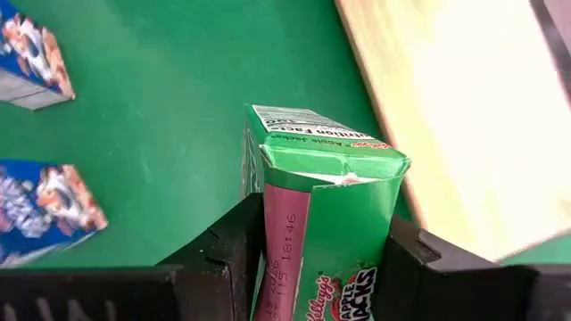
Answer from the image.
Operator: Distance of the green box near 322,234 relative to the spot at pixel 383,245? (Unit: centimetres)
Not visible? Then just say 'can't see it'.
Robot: 1.7
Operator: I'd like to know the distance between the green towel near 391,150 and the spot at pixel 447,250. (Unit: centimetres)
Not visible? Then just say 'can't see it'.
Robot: can't see it
